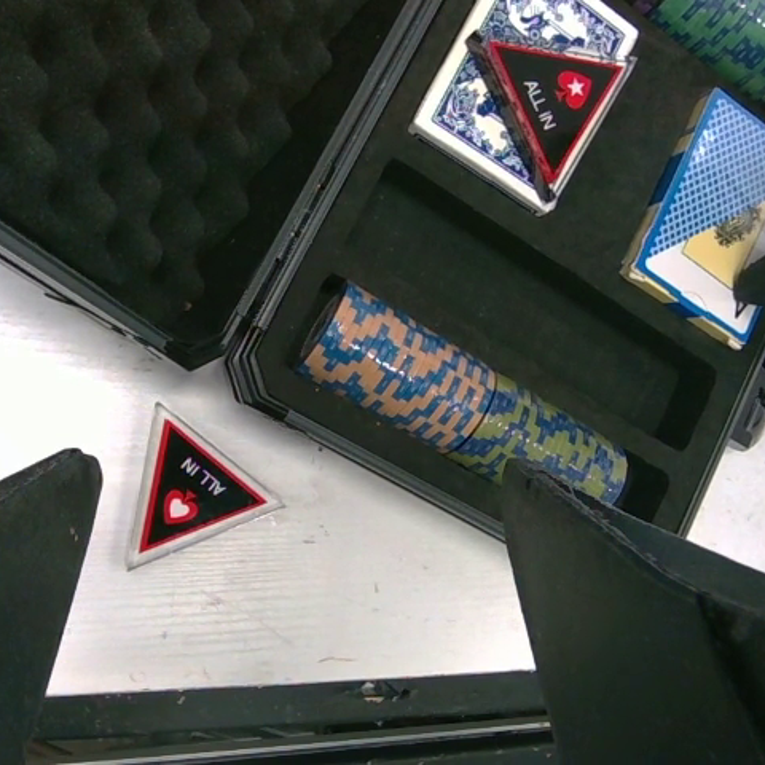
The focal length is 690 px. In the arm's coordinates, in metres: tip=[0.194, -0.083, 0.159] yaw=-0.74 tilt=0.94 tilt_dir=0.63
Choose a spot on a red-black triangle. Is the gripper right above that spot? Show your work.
Red-black triangle: at (203, 494)
Where the gripper would land: (214, 438)
Gap right in the image: about -0.004 m
Gap up in the image: about -0.024 m
Image right, in the arm's axes = (cos(yaw), sin(yaw)) = (cos(-0.74), sin(-0.74)) = (0.738, -0.674)
Image up, in the arm's axes = (-sin(yaw), cos(yaw)) = (0.674, 0.738)
Move = gap right * image right + gap up * image up = -0.004 * (0.738, -0.674) + (-0.024) * (0.674, 0.738) = (-0.019, -0.015) m
New position = tip + move = (0.194, -0.083) + (-0.019, -0.015) = (0.175, -0.098) m
Distance to move = sqrt((-0.019)^2 + (-0.015)^2) = 0.024 m
Lined up (within 0.02 m)? 0.024 >= 0.02, so no
